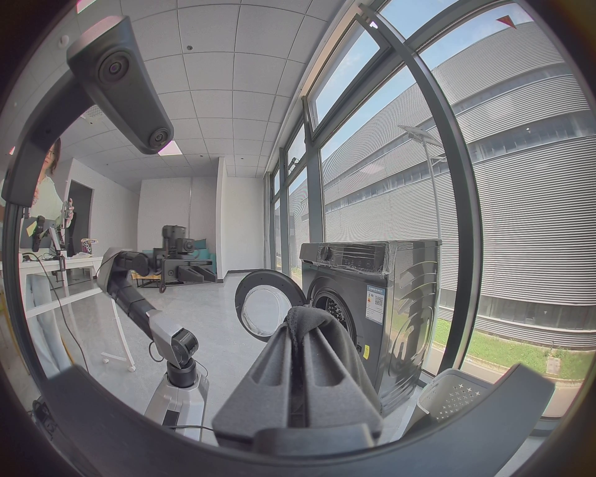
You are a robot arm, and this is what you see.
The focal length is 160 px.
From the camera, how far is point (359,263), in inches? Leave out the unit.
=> 19.0
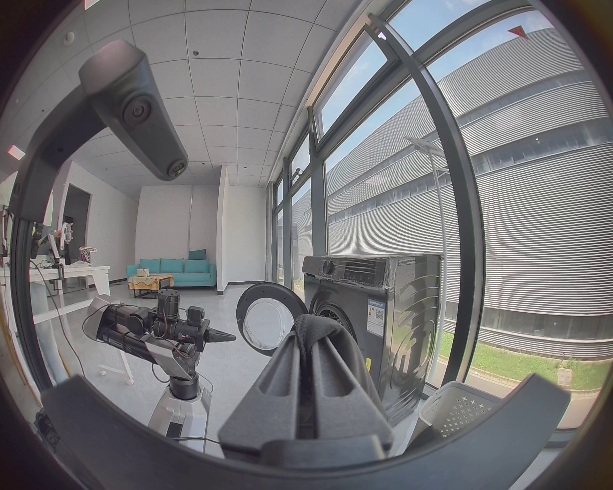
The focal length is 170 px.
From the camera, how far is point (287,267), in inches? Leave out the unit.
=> 125.5
